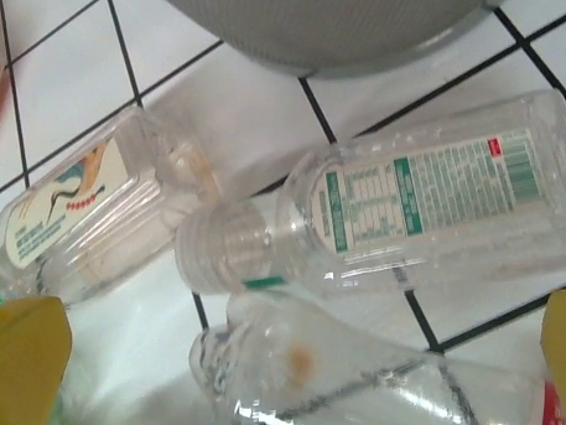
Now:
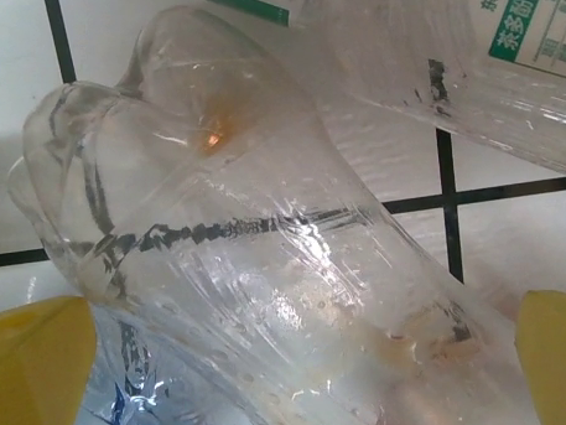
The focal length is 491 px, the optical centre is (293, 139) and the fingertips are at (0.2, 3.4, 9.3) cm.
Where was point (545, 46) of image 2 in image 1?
[355, 238]
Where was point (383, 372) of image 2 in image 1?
out of view
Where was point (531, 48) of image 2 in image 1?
[351, 242]
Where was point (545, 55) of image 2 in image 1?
[357, 241]
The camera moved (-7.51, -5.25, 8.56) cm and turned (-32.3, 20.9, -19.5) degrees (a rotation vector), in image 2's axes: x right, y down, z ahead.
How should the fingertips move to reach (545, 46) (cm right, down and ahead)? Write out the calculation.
Same point in image 1: (355, 238)
Lens distortion: small
With the camera's turn undone = (355, 238) rotated by (32.3, -20.9, 19.5) degrees = (182, -64)
Shift in x = 182 - 545 = -363 px
Pixels from centre = 182 - 293 = -111 px
Depth = (focal length · move right - pixels from centre · move ahead) / shift = (491 · (-7.51) - (-111) · 8.56) / (-363) = (-3687.41 - (-950.16)) / (-363) = -2737.25 / (-363) = 7.5 cm
Right of the camera = (x - centre x) · depth / focal length = (545 - 293) · 7.5 / 491 = 3.8 cm
Down from the camera = (y - centre y) · depth / focal length = (46 - 139) · 7.5 / 491 = -1.4 cm
Offset = (right, down, depth) - fingertips = (3.8, -1.4, 7.5) - (0.2, 3.4, 9.3) = (3.6, -4.8, -1.8) cm
If I closed now, would that point be between the fingertips? no
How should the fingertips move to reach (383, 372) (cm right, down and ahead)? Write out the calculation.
Same point in image 1: out of view, so can't triangulate
Depth by eye ≈ 15.0 cm
Right of the camera = (x - centre x) · depth / focal length = (383 - 293) · 15.0 / 491 = 2.7 cm
Down from the camera = (y - centre y) · depth / focal length = (372 - 139) · 15.0 / 491 = 7.1 cm
Offset = (right, down, depth) - fingertips = (2.7, 7.1, 15.0) - (0.2, 3.4, 9.3) = (2.5, 3.7, 5.7) cm
If I closed now, would that point be between the fingertips? no
